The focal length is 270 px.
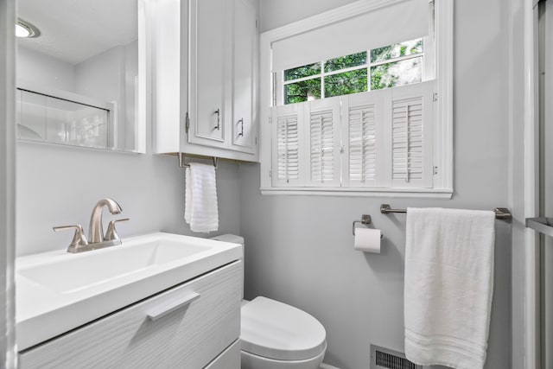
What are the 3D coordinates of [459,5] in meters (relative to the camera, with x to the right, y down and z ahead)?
(0.86, -0.84, 1.25)

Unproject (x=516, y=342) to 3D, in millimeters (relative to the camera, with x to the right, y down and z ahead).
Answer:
(1010, 666, 1124)

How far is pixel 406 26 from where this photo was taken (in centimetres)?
137

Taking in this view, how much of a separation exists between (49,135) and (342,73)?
1456mm

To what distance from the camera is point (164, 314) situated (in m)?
0.68

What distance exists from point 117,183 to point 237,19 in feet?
3.71

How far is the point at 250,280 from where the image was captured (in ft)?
6.08

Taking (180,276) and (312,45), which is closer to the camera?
(180,276)

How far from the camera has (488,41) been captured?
1.20 m

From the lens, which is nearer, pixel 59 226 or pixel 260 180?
pixel 59 226

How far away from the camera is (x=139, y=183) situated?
123cm

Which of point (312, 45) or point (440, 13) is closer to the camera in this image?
point (440, 13)

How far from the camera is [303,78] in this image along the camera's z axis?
173 centimetres

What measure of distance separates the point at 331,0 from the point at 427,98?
2.69ft

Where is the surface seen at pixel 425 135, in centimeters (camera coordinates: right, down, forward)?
(73, -24, 132)

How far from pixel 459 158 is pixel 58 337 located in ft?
5.04

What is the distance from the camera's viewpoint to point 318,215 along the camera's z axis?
5.23ft

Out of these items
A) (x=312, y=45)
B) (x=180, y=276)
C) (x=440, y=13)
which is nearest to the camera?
(x=180, y=276)

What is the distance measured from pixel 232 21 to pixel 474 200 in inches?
61.2

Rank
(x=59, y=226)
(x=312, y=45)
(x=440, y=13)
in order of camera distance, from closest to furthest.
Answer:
(x=59, y=226) < (x=440, y=13) < (x=312, y=45)

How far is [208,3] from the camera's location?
4.34 feet

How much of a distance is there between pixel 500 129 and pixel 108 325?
1591mm

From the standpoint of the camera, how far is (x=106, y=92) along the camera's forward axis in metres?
1.10
